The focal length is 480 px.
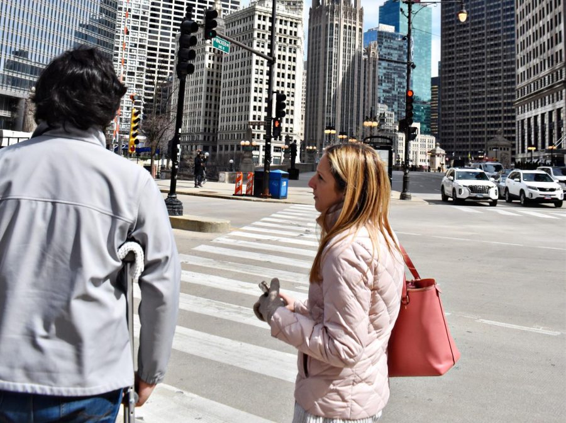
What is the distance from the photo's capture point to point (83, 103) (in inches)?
70.1

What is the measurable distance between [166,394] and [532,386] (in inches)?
119

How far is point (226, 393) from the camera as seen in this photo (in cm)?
384

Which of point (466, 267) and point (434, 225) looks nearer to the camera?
point (466, 267)

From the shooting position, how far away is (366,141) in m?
41.7

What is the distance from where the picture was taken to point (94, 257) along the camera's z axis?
5.52ft

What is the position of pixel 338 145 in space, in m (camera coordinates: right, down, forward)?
(0.26, -0.31, 2.27)

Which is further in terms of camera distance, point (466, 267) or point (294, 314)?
point (466, 267)

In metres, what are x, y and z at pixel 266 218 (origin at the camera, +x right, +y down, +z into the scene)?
(-0.56, 0.24, 16.28)

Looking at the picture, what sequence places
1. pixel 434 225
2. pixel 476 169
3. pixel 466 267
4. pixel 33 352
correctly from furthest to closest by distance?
pixel 476 169 → pixel 434 225 → pixel 466 267 → pixel 33 352

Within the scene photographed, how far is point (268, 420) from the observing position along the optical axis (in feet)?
11.3

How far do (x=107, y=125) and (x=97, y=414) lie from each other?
109cm

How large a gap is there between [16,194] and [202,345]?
355cm

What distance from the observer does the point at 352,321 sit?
1956mm

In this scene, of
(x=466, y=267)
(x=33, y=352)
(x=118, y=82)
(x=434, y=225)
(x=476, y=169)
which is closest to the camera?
(x=33, y=352)

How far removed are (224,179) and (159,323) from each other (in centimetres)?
3965

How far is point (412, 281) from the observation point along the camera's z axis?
2430mm

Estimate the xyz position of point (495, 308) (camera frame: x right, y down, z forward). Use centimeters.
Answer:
(280, 128, 634)

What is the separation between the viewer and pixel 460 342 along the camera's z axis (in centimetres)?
507

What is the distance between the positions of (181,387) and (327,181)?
2.56 metres

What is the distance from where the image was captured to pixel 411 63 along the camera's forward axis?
26172 mm

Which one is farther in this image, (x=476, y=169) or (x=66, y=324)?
(x=476, y=169)

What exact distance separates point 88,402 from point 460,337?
4457 mm
